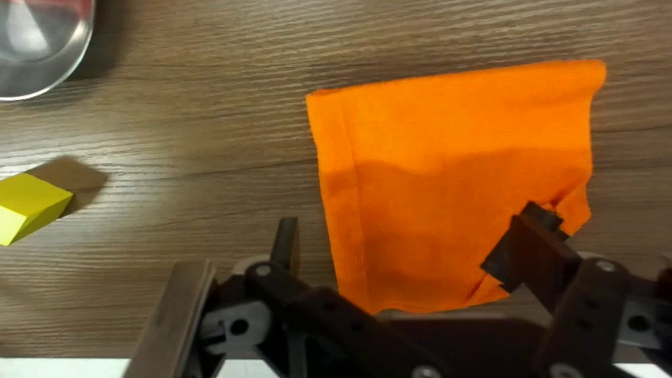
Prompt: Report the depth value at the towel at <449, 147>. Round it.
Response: 9 inches.

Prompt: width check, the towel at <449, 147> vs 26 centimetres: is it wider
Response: No.

